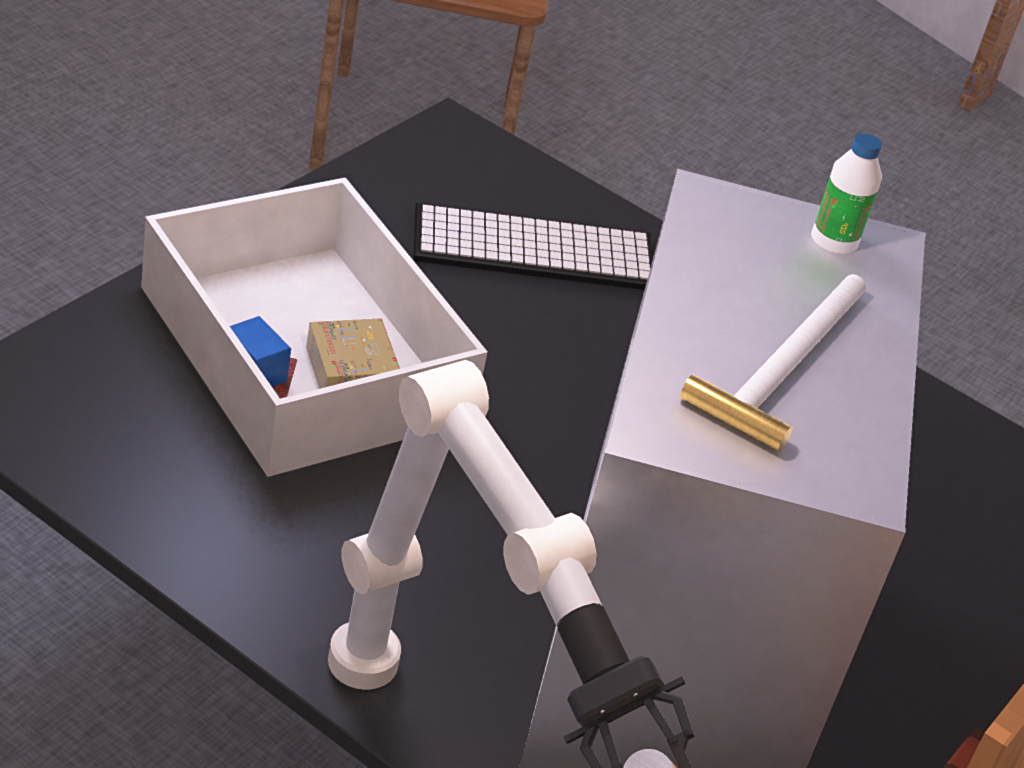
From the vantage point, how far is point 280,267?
2.779 meters

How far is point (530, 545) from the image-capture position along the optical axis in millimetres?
1845

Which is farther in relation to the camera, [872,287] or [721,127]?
[721,127]

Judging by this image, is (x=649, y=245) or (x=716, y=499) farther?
(x=649, y=245)

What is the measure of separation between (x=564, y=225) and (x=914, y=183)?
1.749 meters

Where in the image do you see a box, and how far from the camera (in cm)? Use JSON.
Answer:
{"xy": [349, 350], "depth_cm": 259.5}

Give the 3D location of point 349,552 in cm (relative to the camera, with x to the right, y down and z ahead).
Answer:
(-17.6, 18.2, 212.9)

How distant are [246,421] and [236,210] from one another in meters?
0.355

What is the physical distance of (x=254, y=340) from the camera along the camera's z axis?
8.383 ft

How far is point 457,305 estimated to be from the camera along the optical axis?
278.6 centimetres

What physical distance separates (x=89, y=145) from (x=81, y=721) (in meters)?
1.504

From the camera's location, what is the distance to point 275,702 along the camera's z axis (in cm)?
302.6

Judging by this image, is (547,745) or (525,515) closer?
(525,515)

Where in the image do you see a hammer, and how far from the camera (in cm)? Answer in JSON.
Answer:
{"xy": [772, 373], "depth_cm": 194.0}

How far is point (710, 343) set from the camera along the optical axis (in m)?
2.001

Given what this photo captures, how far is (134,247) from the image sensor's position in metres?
3.814

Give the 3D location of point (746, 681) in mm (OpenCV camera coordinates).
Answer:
(238, 301, 1995)

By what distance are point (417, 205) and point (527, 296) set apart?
0.237 metres

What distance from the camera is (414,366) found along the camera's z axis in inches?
97.71
